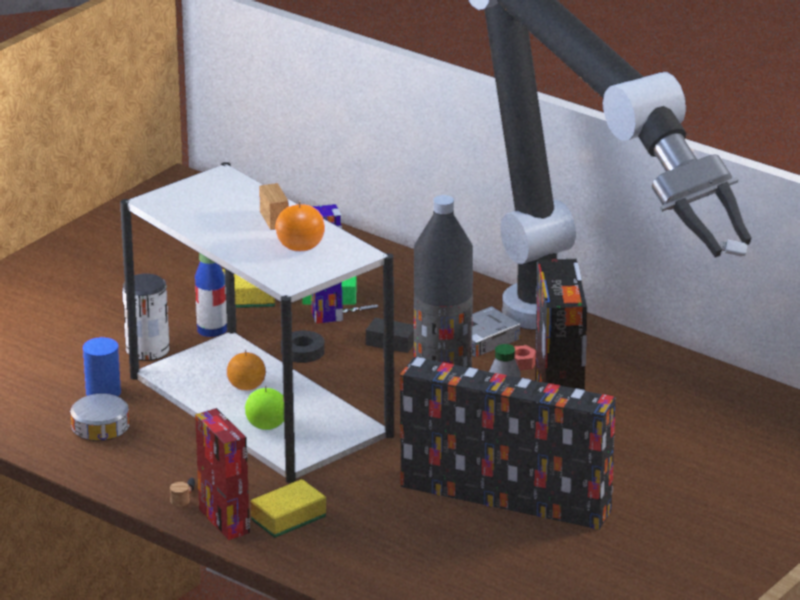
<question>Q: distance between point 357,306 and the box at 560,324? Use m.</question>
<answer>~0.52 m</answer>
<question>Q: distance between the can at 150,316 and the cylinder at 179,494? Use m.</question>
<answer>~0.42 m</answer>
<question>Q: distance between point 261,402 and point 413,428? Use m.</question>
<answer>~0.27 m</answer>
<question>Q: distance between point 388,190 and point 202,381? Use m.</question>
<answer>~0.61 m</answer>
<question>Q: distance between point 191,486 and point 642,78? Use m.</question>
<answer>~0.87 m</answer>
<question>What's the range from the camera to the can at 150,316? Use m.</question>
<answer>~4.66 m</answer>
